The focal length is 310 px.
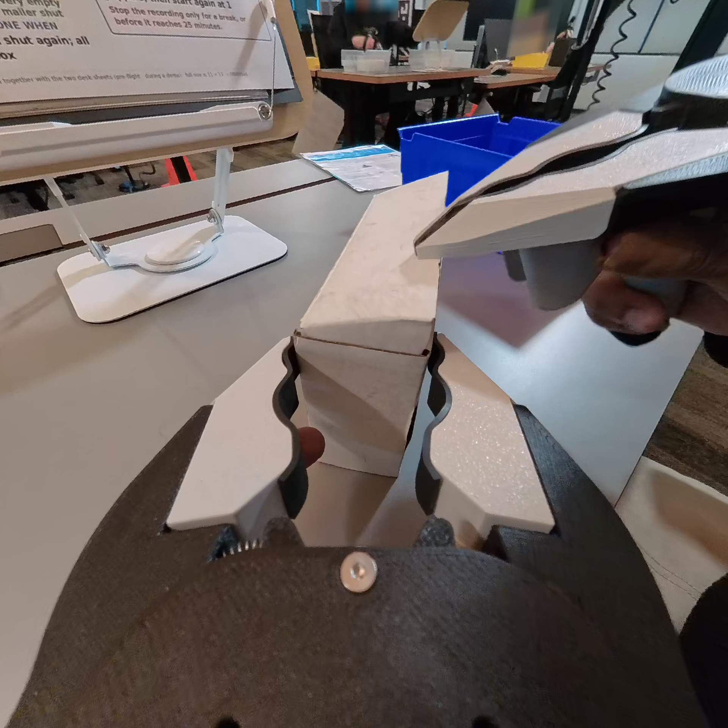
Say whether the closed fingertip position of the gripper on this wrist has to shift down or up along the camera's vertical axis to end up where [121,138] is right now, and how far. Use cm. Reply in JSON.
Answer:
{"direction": "up", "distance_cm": 14.3}

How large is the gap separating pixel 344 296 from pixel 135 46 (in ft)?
0.870

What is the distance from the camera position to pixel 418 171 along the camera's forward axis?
41.8 centimetres

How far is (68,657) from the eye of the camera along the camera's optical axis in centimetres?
4.4

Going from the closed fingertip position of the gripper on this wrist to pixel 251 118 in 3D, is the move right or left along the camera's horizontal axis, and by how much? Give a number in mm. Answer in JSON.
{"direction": "left", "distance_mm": 96}

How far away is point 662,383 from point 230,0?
0.457 metres

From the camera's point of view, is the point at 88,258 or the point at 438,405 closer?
the point at 438,405

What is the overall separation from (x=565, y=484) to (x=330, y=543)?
0.429ft

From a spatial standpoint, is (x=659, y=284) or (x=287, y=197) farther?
(x=287, y=197)

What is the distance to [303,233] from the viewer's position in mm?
424

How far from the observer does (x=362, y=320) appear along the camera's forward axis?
110mm

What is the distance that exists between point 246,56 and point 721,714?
0.516 metres

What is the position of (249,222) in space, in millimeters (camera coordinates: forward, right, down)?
(438, -164, -203)

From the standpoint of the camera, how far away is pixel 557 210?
10.1 cm

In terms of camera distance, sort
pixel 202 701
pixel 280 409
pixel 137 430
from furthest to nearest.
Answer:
1. pixel 137 430
2. pixel 280 409
3. pixel 202 701

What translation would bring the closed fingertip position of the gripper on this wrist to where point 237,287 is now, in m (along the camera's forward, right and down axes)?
(0.178, -0.137, -0.069)

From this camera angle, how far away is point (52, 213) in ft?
1.533

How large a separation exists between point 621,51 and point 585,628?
25.084ft

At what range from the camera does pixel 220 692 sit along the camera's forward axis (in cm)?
3.9

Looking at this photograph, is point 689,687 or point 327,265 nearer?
point 689,687

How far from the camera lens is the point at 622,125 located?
12.0 centimetres

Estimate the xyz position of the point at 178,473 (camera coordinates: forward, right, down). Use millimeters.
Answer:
(71, -43, 25)

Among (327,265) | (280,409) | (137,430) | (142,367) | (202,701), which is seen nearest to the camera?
(202,701)

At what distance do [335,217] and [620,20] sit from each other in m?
6.883

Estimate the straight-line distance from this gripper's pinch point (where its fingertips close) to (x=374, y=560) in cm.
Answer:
11.2

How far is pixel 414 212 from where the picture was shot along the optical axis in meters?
0.175

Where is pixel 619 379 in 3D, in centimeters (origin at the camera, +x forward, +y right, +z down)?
(24.1, 20.1, 1.2)
